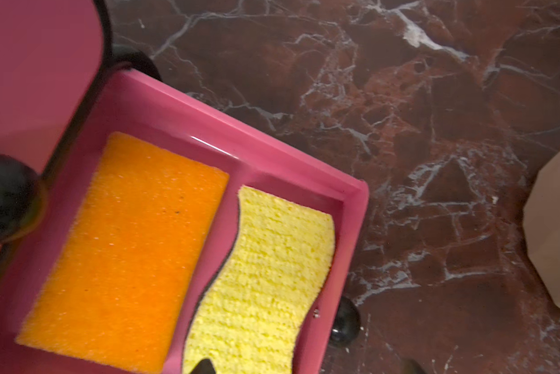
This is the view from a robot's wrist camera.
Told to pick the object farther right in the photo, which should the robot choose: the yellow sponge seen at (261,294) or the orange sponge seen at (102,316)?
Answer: the yellow sponge
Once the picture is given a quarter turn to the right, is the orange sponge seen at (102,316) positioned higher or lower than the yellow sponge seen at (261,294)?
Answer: higher
